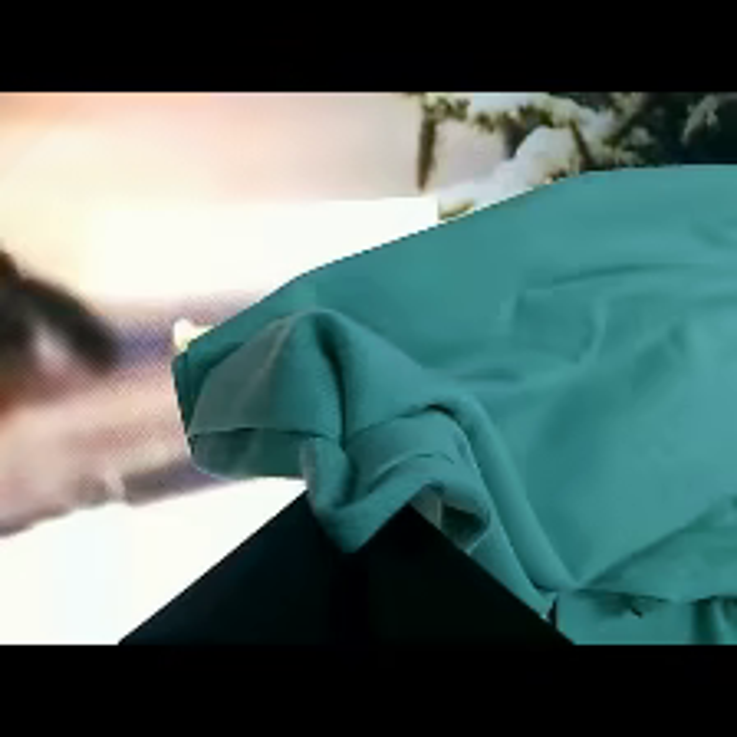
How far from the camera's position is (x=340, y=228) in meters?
0.292

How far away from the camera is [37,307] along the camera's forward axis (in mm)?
252

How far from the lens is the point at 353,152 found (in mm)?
295

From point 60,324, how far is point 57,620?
9.4 centimetres

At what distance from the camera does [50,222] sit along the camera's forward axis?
0.836 ft

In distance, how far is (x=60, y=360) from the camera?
25.5 centimetres

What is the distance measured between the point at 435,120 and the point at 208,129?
90mm

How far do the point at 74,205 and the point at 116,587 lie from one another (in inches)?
4.92

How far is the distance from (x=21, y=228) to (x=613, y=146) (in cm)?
24.4

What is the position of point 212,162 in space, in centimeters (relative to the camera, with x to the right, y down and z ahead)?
(-4.6, -7.7, 27.7)

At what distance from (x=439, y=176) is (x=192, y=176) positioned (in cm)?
9.7

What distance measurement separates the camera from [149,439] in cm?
26.6

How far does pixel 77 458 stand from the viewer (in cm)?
25.6

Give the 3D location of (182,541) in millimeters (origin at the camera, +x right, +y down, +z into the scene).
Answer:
(-54, 54, 264)

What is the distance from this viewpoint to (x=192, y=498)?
0.268 m

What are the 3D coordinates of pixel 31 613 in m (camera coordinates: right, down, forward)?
(-0.097, 0.072, 0.245)

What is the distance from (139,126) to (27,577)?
152 mm

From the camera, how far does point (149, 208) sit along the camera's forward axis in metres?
0.268
